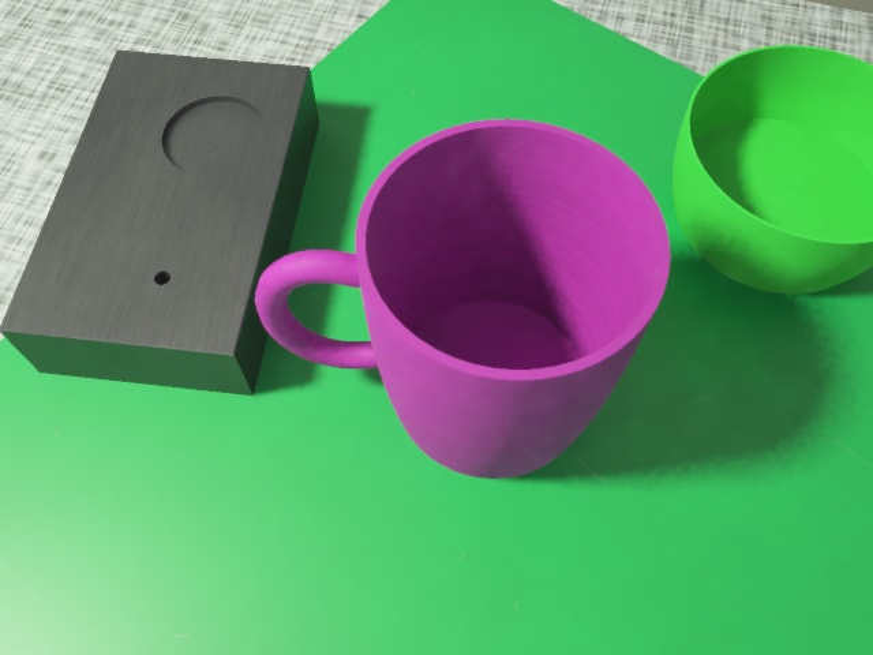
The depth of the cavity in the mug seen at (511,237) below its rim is 9.4 cm.
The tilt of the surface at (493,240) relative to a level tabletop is 85°.
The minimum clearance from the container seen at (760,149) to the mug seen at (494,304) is 5.8 cm.
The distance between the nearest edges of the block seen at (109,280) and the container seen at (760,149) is 15.4 cm.
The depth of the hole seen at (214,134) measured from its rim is 0.3 cm.
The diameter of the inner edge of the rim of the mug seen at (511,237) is 8.2 cm.
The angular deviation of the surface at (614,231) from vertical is 1°.
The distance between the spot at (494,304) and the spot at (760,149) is 14.2 cm.
